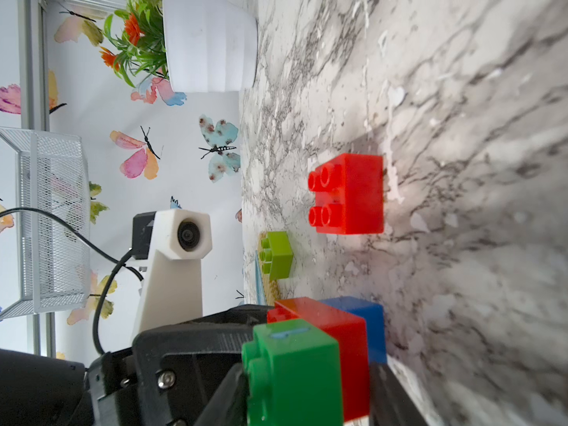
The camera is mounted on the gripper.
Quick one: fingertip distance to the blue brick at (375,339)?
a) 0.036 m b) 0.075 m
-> a
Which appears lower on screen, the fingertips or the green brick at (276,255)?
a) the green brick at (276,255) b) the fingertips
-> b
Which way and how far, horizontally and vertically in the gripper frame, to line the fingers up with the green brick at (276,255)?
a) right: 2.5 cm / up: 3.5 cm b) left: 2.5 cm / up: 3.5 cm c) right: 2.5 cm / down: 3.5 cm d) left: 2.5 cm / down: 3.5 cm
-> d
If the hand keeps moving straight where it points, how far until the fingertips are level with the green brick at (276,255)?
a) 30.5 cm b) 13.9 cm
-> b
